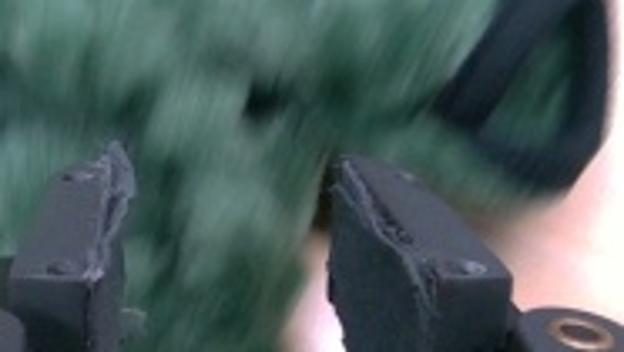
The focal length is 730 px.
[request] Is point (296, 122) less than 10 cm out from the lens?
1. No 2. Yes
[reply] 1
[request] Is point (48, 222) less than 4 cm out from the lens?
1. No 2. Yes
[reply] 1
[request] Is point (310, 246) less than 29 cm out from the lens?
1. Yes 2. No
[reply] 1
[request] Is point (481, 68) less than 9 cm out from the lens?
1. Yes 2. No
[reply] 2
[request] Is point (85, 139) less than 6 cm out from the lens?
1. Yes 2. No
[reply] 2
